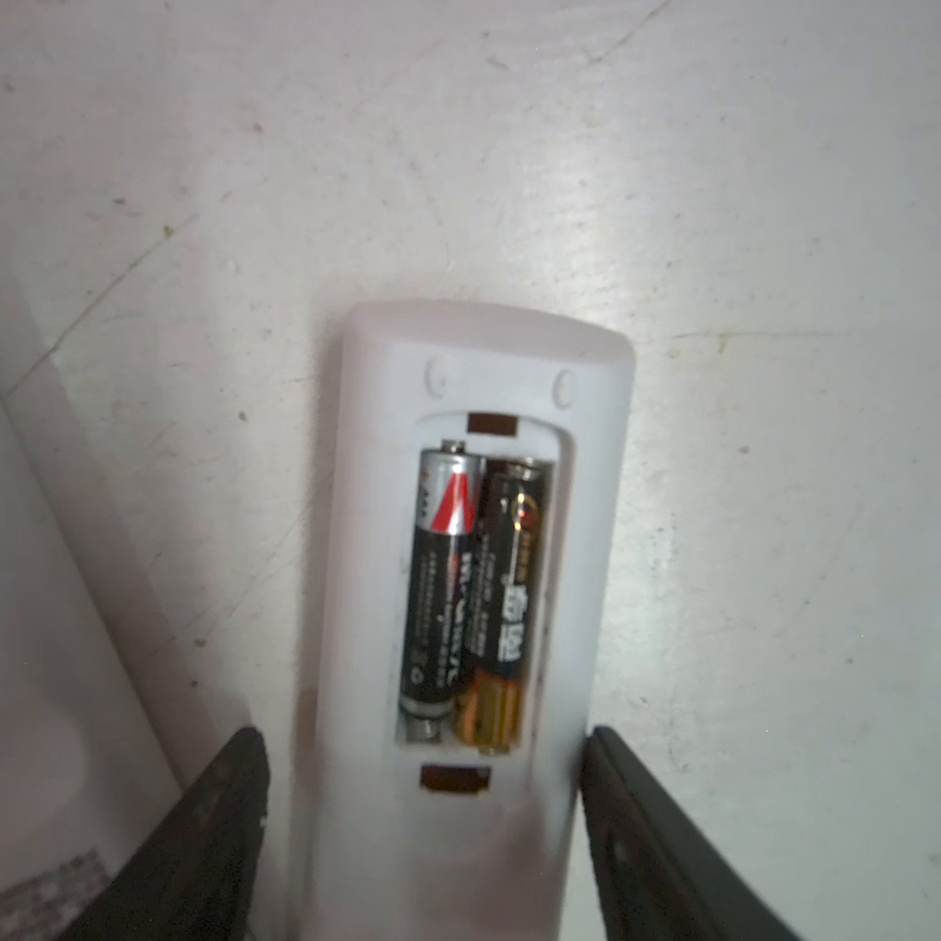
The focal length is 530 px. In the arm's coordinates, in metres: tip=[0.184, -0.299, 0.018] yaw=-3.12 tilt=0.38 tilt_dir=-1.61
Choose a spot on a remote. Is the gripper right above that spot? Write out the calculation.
Remote: pixel (366, 530)
Where the gripper would land: (419, 767)
Offset right in the picture ≈ -0.009 m
Offset up in the picture ≈ 0.041 m
Picture right, in the arm's axes = (cos(yaw), sin(yaw)) = (cos(-3.12), sin(-3.12)) = (-1.000, -0.022)
Picture up, in the arm's axes = (-sin(yaw), cos(yaw)) = (0.022, -1.000)
Move = offset right × picture right + offset up × picture up = -0.009 × (-1.000, -0.022) + 0.041 × (0.022, -1.000) = (0.010, -0.041) m
New position = tip + move = (0.184, -0.299) + (0.010, -0.041) = (0.194, -0.340) m
Length of the move = √(0.010² + (-0.041)²) = 0.042 m
Lined up (within 0.02 m)? 0.042 ≥ 0.02, so no
